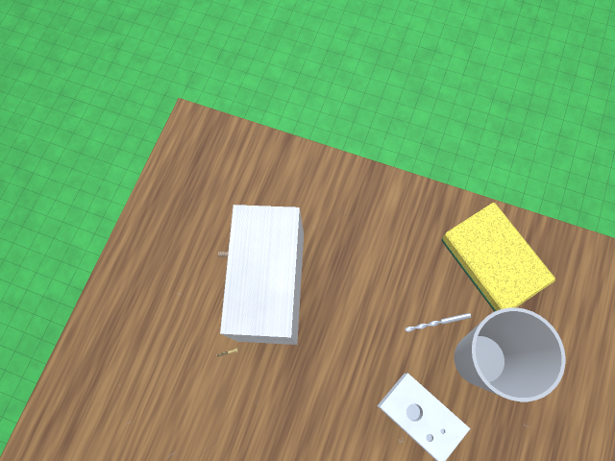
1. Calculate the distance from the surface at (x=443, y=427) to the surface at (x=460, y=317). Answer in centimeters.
11.3
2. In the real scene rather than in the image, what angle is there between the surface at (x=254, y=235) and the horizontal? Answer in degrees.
0
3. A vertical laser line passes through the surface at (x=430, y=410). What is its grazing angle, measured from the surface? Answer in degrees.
90
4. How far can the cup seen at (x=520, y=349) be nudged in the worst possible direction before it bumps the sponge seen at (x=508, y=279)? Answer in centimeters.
2.1
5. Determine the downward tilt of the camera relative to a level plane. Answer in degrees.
73
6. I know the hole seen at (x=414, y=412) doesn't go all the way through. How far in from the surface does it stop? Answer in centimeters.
1.7
